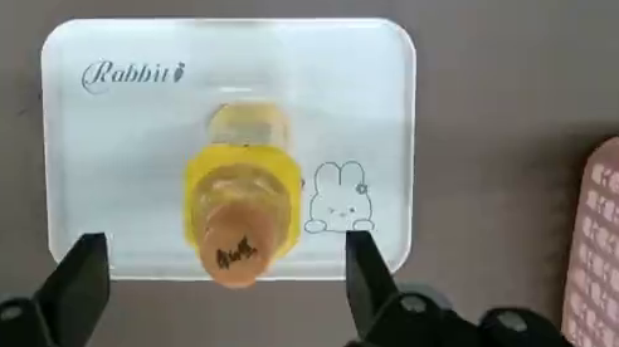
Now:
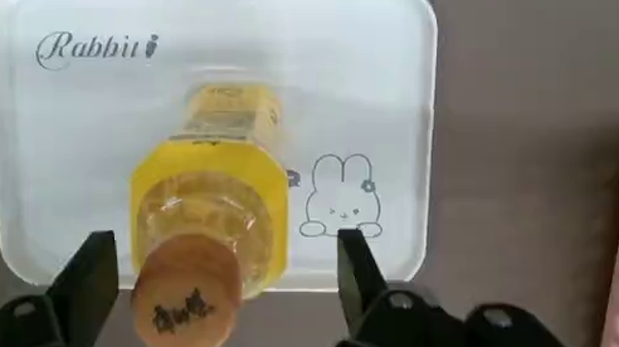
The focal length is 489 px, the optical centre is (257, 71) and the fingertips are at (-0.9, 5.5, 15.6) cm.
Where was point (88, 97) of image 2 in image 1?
[125, 115]
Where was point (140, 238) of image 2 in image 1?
[196, 211]
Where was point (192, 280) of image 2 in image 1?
[242, 231]
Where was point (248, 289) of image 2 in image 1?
[275, 246]
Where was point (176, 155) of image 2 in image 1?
[219, 154]
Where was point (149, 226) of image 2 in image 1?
[203, 202]
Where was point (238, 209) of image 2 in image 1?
[268, 191]
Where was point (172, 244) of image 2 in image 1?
[226, 209]
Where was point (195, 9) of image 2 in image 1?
[216, 41]
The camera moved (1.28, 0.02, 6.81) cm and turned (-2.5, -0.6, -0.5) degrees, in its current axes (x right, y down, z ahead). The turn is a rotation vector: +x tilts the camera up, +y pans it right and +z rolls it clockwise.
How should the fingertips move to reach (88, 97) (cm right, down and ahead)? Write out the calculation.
Same point in image 1: (125, 115)
Lens distortion: small
Without the rotation = (125, 115) rotated by (2.5, 0.6, 0.5) degrees = (131, 92)
Parallax in x = 131 − 88 = 43 px
Pixels from centre = 131 − 257 = -126 px
Depth = (focal length × move right − pixels from centre × move ahead) ÷ parallax = (489 × 1.28 − (-126) × 6.81) ÷ 43 = (625.92 − (-858.06)) ÷ 43 = 1483.98 ÷ 43 = 34.5 cm
Right of the camera = (x − centre x) × depth ÷ focal length = (88 − 257) × 34.5 ÷ 489 = -11.9 cm
Down from the camera = (y − centre y) × depth ÷ focal length = (97 − 71) × 34.5 ÷ 489 = 1.8 cm
Offset = (right, down, depth) − fingertips = (-11.9, 1.8, 34.5) − (-0.9, 5.5, 15.6) = (-11.0, -3.7, 18.9) cm
Between the fingers? no
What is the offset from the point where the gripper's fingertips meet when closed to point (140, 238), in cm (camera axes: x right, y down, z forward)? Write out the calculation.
Same point in image 1: (196, 211)
Lens distortion: small
Without the rotation = (196, 211) rotated by (2.5, 0.6, 0.5) degrees = (201, 188)
Parallax in x = 201 − 140 = 61 px
Pixels from centre = 201 − 257 = -56 px
Depth = (focal length × move right − pixels from centre × move ahead) ÷ parallax = (489 × 1.28 − (-56) × 6.81) ÷ 61 = (625.92 − (-381.36)) ÷ 61 = 1007.28 ÷ 61 = 16.5 cm
Right of the camera = (x − centre x) × depth ÷ focal length = (140 − 257) × 16.5 ÷ 489 = -3.9 cm
Down from the camera = (y − centre y) × depth ÷ focal length = (238 − 71) × 16.5 ÷ 489 = 5.6 cm
Offset = (right, down, depth) − fingertips = (-3.9, 5.6, 16.5) − (-0.9, 5.5, 15.6) = (-3.0, 0.1, 0.9) cm
Between the fingers? maybe
